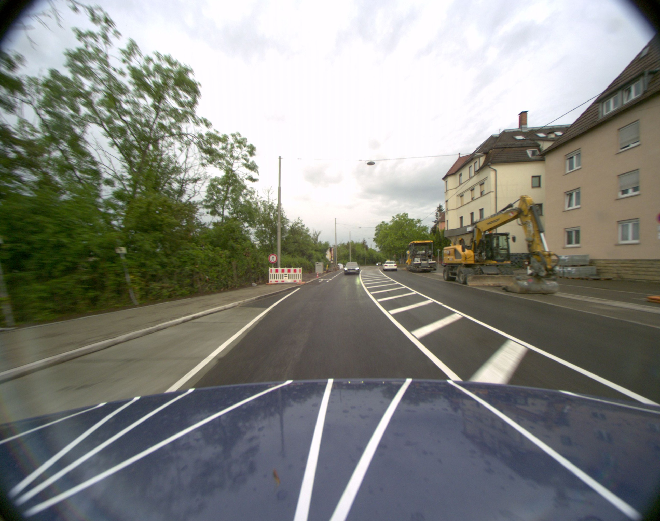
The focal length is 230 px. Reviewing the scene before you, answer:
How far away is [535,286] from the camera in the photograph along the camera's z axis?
9929mm

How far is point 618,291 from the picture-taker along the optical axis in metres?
11.4

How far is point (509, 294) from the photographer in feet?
35.3

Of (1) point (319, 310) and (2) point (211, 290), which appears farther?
(2) point (211, 290)

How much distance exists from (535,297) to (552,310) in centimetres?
274

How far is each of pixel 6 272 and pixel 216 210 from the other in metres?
11.9

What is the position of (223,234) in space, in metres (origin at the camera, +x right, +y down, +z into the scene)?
(-6.37, -1.68, 13.65)

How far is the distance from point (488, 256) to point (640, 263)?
7.70 metres

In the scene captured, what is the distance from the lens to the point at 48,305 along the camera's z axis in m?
5.94

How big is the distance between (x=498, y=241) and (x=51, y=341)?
727 inches

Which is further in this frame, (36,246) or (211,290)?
(211,290)

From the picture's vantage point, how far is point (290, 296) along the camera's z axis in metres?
11.2

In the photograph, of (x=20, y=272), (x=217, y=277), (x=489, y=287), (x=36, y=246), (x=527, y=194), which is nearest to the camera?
(x=36, y=246)

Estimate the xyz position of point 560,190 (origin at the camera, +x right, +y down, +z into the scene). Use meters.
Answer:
(17.71, -5.60, 17.94)

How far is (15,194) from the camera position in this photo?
5.36 metres

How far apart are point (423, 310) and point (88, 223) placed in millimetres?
11136

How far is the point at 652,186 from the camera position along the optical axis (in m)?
12.4

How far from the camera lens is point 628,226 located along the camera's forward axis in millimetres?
13628

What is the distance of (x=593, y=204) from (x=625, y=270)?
15.5 ft

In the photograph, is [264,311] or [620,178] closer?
[264,311]

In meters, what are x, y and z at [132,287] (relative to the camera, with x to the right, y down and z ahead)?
(-6.34, 0.77, 7.40)

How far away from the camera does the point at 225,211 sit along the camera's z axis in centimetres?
1698

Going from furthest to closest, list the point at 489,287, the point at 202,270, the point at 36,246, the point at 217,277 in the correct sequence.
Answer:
1. the point at 489,287
2. the point at 217,277
3. the point at 202,270
4. the point at 36,246
